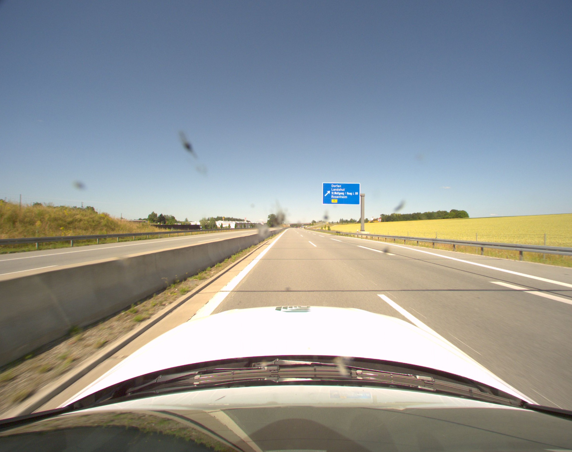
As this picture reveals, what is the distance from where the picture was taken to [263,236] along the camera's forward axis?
23.9 metres

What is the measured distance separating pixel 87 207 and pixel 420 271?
32027 mm

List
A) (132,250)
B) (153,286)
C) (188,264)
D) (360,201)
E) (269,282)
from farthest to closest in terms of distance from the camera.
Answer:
1. (360,201)
2. (132,250)
3. (188,264)
4. (269,282)
5. (153,286)

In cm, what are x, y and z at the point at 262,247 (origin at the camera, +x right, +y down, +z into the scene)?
(-204, 170, 1607)

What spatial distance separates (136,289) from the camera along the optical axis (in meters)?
4.27

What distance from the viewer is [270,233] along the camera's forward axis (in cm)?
3070

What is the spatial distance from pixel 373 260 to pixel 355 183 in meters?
32.6

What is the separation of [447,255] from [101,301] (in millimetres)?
14184

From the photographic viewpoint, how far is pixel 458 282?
574 cm

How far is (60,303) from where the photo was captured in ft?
9.69

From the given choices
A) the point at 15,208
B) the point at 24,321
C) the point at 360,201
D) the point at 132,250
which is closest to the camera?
the point at 24,321

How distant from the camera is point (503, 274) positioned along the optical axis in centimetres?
681

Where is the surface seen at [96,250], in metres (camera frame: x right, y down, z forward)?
(-11.85, 1.54, 13.09)

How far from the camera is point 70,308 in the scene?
3019mm

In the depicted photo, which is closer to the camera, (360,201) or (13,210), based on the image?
(13,210)

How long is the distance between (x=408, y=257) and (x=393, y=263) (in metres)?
2.22

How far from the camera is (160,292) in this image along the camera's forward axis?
15.9ft

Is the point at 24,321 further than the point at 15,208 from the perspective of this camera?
No

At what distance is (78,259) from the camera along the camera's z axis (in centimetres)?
920

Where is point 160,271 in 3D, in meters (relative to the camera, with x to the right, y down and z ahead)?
(-3.16, 1.12, 5.24)

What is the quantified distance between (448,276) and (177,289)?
7682mm

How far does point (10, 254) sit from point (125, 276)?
13.0 metres

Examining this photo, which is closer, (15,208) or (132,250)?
(132,250)
